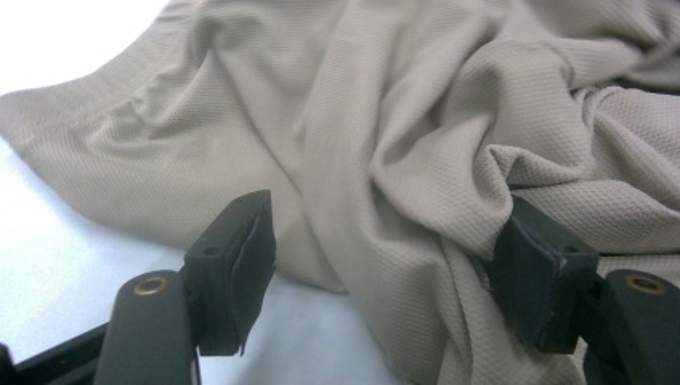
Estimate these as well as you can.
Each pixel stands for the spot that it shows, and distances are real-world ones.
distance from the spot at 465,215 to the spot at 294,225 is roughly 59 mm
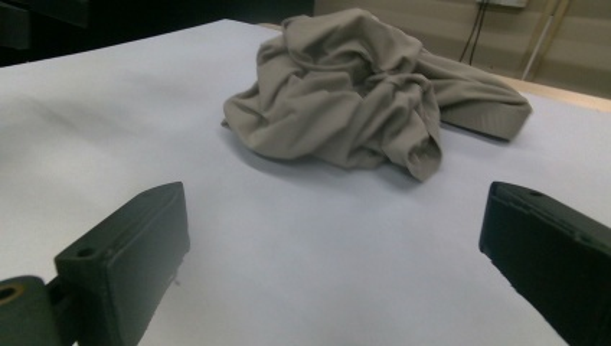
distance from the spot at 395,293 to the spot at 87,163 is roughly 239 mm
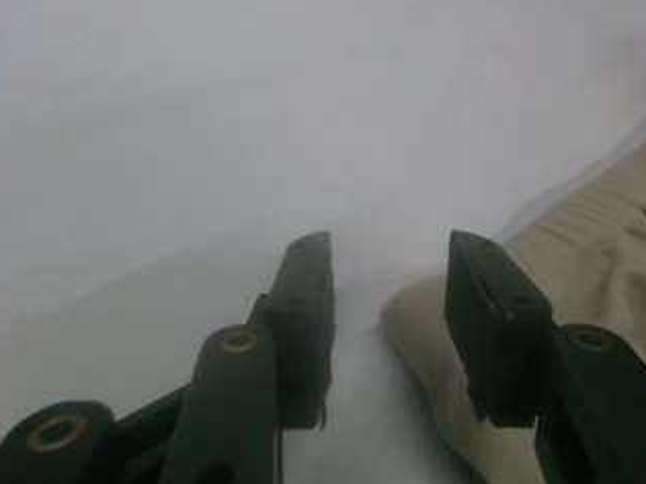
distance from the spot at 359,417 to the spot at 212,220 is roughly 68 mm
